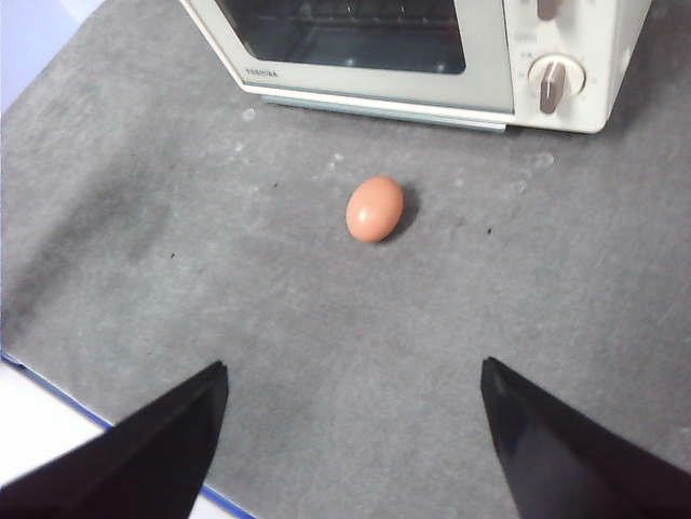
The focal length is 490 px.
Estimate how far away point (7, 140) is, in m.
0.710
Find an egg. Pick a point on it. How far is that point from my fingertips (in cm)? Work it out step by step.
Where the fingertips would meet: at (357, 375), depth ≈ 12.3 cm
Egg: at (375, 204), depth ≈ 38.5 cm
Ahead = object depth − fingertip depth = 38.5 − 12.3 = 26.2 cm
Right of the fingertips ≈ 1.6 cm
Down from the fingertips ≈ -7.2 cm
Distance = √(ahead² + right² + down²) = √(26.2² + 1.6² + (-7.2)²) = 27.2 cm
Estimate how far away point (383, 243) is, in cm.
40.4
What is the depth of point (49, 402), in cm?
43.9
